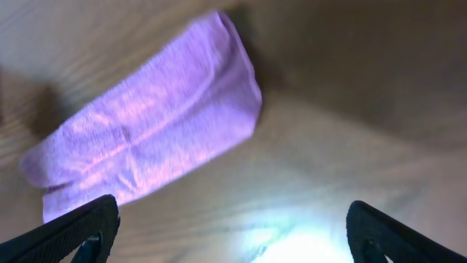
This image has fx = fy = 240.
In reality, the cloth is 0.102 m wide.
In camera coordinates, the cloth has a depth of 0.223 m.
